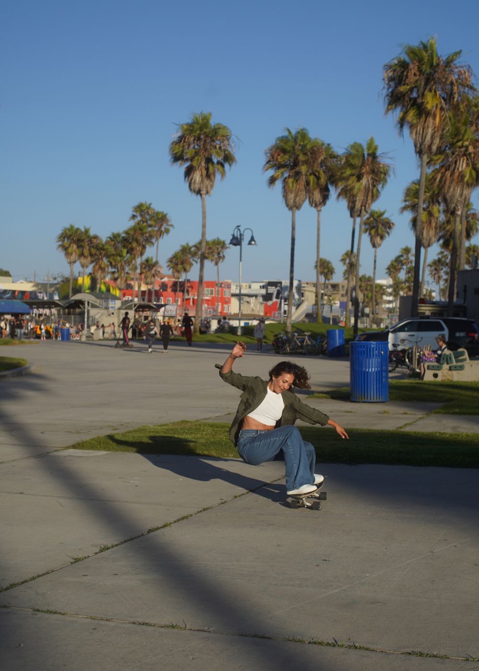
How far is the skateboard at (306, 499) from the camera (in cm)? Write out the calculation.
Endpoints: (288, 496), (326, 500)
Physical span: about 33.3 cm
Span in pixels = sqrt((326 - 288)^2 + (500 - 496)^2) = 38 px
Focal length: about 790 px
Depth = focal length * physical span / span in pixels = 790 * 33.3 / 38 = 692.3 cm
